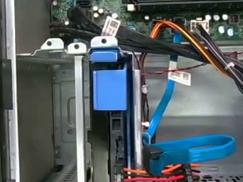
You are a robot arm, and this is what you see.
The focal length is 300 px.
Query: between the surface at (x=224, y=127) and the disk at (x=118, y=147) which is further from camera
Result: surface at (x=224, y=127)
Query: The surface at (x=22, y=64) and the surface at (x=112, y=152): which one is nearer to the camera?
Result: surface at (x=112, y=152)
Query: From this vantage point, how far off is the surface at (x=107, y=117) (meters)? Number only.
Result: 0.202
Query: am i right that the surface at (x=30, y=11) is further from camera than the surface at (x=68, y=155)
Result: No
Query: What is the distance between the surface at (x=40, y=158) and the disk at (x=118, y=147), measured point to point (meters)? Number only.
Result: 0.116
